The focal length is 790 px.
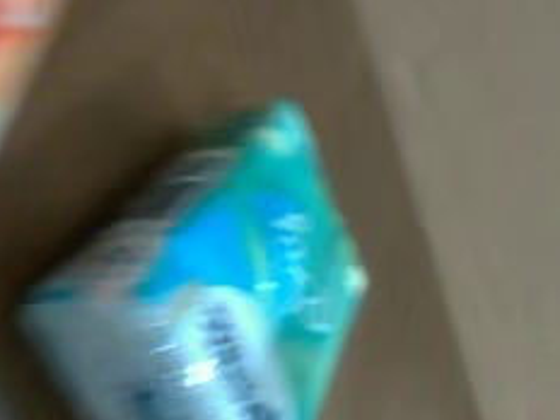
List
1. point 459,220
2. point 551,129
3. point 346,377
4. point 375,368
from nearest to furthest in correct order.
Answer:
point 346,377 < point 375,368 < point 551,129 < point 459,220

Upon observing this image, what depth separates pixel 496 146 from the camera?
0.345 metres

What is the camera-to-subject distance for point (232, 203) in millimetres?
136

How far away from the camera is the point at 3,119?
0.133m

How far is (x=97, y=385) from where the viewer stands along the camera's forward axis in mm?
126

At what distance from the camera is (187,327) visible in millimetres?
118

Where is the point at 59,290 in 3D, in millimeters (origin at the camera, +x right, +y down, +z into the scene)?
(-32, 12, 122)

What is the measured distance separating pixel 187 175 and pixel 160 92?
38 millimetres

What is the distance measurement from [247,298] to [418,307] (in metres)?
0.225

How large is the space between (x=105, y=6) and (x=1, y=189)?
0.166 ft

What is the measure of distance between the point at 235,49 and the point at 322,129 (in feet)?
0.195

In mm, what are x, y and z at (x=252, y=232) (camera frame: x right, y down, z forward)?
(-4, 4, 139)

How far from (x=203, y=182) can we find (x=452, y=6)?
0.213m

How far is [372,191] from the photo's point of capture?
307 mm

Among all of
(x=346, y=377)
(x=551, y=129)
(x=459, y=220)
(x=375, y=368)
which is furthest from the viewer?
(x=459, y=220)

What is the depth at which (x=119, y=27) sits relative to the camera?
166mm

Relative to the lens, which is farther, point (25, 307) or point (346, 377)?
point (346, 377)

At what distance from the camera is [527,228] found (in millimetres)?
363

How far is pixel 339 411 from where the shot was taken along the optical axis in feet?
0.809

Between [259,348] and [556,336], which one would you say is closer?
[259,348]

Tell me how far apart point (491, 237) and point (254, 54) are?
0.193 meters

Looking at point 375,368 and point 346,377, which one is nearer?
point 346,377

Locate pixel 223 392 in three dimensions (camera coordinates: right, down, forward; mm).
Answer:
(-8, 28, 124)
